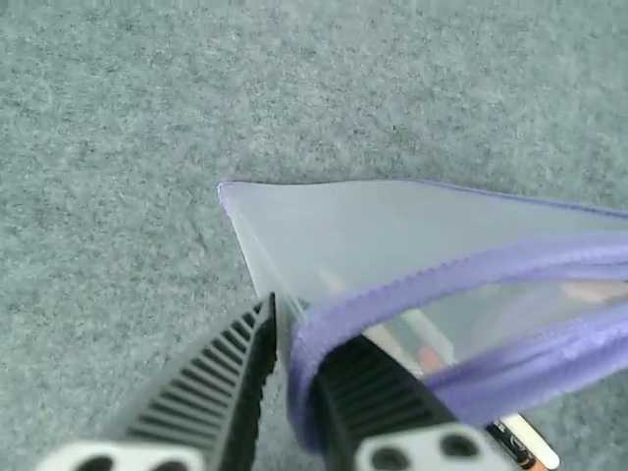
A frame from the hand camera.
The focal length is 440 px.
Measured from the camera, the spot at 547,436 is 29.5 cm away.
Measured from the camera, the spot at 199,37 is 31.7 cm away.
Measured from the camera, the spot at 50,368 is 25.8 cm away.
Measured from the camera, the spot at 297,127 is 31.5 cm away.
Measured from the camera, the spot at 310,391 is 10.5 cm away.
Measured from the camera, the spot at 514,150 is 33.8 cm away.
